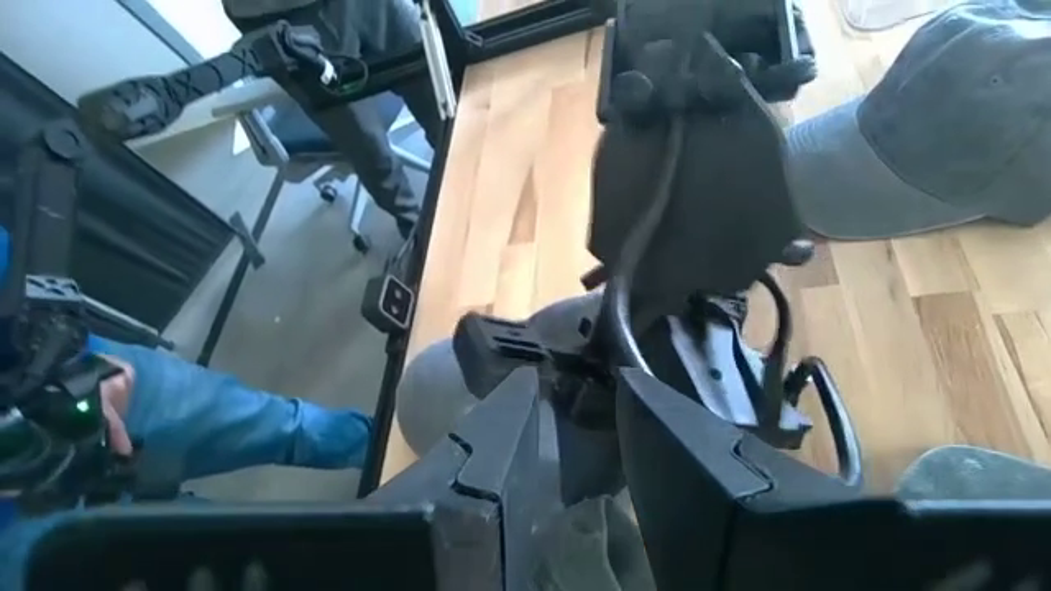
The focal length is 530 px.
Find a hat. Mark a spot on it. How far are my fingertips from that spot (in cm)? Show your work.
Where the fingertips would meet: at (586, 387), depth ~ 10.9 cm
Hat: at (922, 158), depth ~ 40.5 cm
Ahead = object depth - fingertip depth = 40.5 - 10.9 = 29.6 cm
Right of the fingertips ~ 28.7 cm
Down from the fingertips ~ -12.5 cm
Distance = sqrt(ahead**2 + right**2 + down**2) = sqrt(29.6**2 + 28.7**2 + (-12.5)**2) = 43.1 cm
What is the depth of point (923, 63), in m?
0.400
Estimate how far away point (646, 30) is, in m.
0.225
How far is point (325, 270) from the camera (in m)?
2.008
